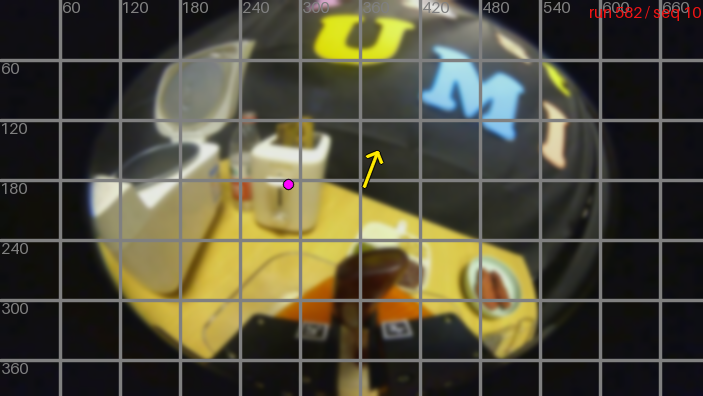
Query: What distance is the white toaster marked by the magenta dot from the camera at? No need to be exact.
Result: 230 millimetres
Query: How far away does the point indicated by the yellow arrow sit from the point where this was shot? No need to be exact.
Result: 503 millimetres
